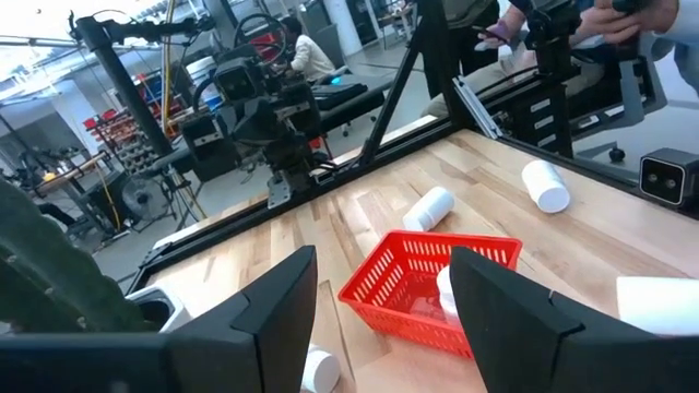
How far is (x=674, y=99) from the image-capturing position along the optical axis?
2046 mm

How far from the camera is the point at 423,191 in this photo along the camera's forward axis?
0.586 meters

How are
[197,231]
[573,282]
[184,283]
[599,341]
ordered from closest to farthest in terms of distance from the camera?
[599,341]
[573,282]
[184,283]
[197,231]

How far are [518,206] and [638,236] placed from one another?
132 millimetres

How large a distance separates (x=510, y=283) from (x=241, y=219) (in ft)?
2.352

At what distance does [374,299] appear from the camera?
385mm

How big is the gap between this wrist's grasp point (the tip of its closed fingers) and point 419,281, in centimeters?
31.6

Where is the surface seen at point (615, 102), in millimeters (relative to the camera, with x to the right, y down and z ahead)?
(1054, -393, 1402)

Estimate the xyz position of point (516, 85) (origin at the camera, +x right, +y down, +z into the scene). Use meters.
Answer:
(0.359, -0.252, 0.773)

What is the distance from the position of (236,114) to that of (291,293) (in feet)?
1.456

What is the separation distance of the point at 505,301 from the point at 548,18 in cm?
76.2

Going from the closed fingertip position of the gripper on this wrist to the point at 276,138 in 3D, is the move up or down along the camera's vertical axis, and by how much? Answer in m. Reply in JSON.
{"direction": "up", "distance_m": 0.103}

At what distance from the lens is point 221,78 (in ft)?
1.542

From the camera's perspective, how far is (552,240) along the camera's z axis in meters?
0.385

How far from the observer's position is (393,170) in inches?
27.71

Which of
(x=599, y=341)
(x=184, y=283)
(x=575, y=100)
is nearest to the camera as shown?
(x=599, y=341)

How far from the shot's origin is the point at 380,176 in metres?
0.701

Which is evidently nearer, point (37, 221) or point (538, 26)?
point (37, 221)

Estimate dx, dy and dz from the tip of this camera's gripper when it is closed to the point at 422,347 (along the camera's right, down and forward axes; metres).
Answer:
(0.056, 0.121, 0.225)

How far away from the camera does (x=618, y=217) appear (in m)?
0.375

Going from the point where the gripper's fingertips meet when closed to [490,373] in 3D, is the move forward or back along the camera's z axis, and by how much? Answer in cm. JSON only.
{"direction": "back", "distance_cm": 2.8}

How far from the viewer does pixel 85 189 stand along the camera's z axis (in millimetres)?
3680

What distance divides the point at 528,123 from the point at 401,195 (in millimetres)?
378

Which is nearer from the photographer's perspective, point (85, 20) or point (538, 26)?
point (538, 26)

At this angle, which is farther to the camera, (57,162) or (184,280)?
(57,162)

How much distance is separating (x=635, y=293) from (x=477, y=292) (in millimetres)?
253

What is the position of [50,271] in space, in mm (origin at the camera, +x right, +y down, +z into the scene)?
(-211, 50, 244)
